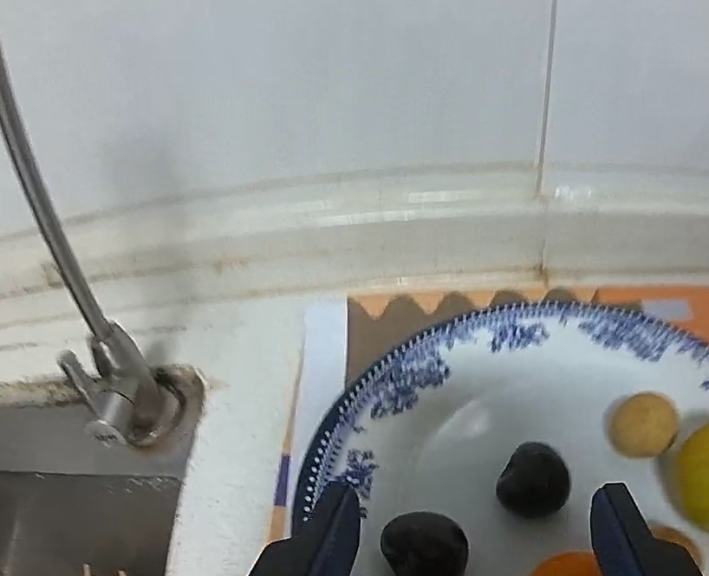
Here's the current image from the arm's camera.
**Question:** Depth estimate for pixel (549,139), please. Use metres. Return JSON.
**Answer:** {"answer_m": 0.26}

**Question:** Depth estimate for pixel (276,67), please. Use metres. Return JSON.
**Answer:** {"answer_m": 0.25}

**Question:** Depth estimate for pixel (700,118), please. Use metres. Return JSON.
**Answer:** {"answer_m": 0.24}

**Question:** Depth estimate for pixel (52,450), please. Use metres. Return JSON.
**Answer:** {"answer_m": 0.26}

